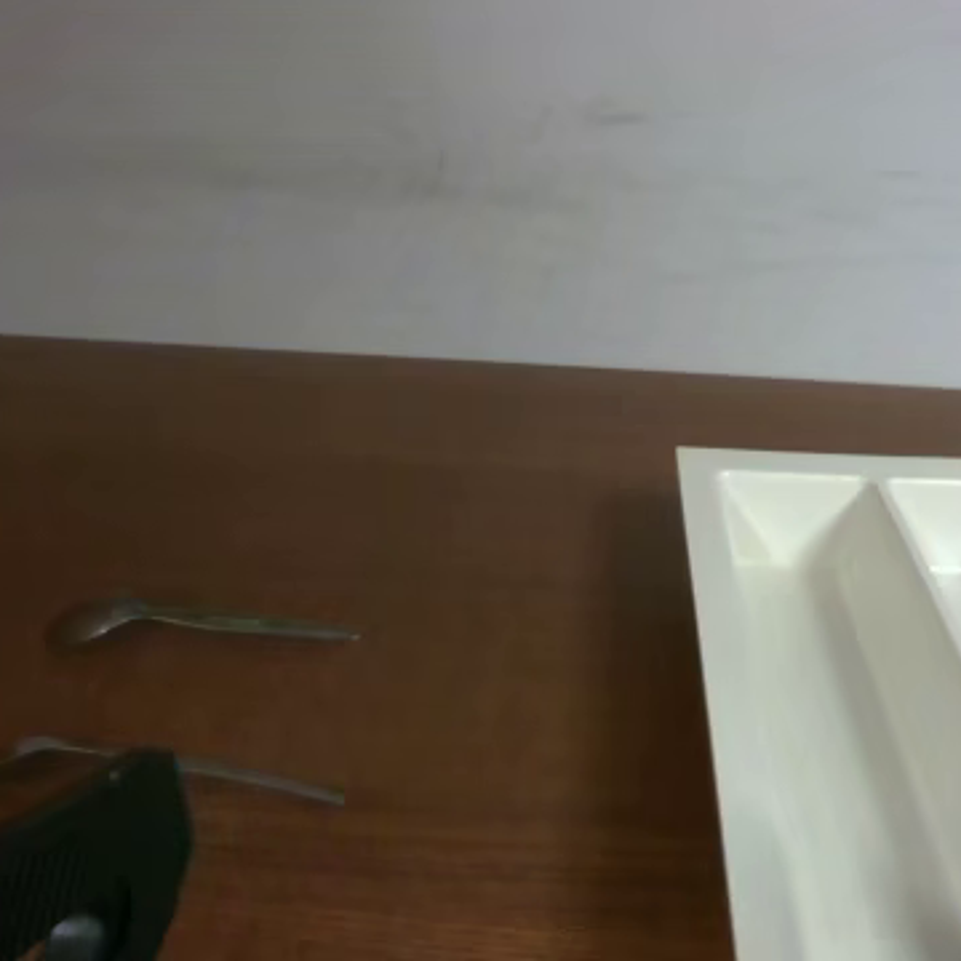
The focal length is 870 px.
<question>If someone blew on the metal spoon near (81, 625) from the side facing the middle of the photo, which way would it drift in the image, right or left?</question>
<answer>left</answer>
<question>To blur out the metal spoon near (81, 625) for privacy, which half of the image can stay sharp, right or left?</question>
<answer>right</answer>
